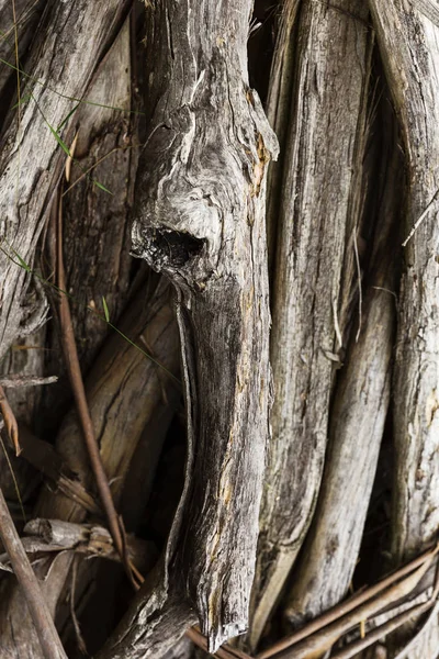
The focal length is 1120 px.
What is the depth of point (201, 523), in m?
1.09
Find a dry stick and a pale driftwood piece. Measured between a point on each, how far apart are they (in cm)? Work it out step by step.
Dry stick: at (82, 405), depth ≈ 122.4 cm
Pale driftwood piece: at (358, 406), depth ≈ 122.9 cm
Offset across the image ≈ 30.0 cm
Depth offset = 122.9 − 122.4 = 0.5 cm
Total distance = √(offset across the image² + depth offset²) = √(30.0² + 0.5²) = 30.0 cm
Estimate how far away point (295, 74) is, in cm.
116.5
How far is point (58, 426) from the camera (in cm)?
130.4
